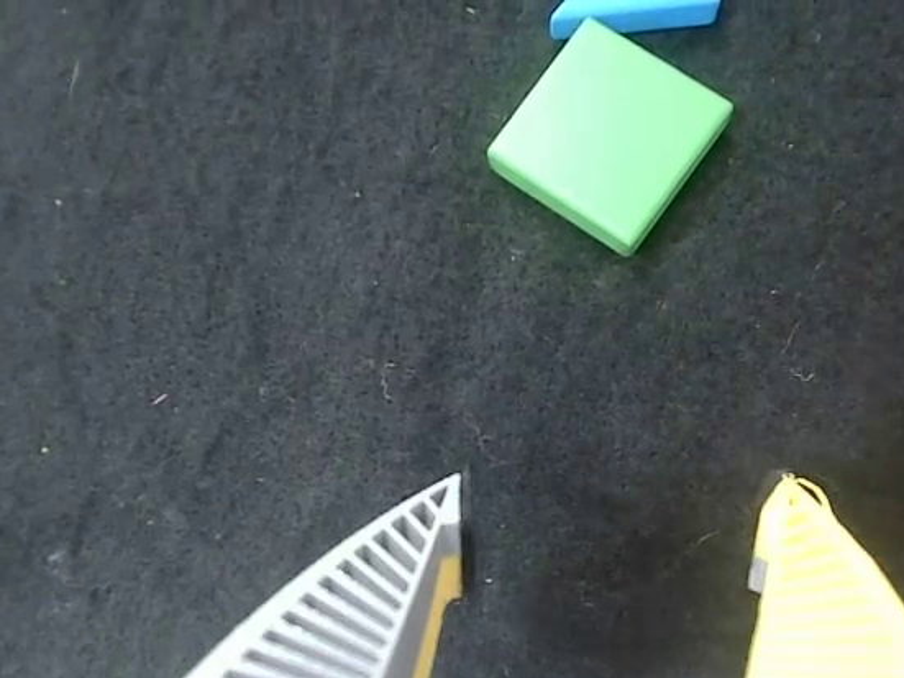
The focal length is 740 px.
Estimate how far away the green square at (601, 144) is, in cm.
14.4
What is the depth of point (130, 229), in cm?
16.6
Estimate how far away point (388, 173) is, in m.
0.16
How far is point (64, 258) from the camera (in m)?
0.17
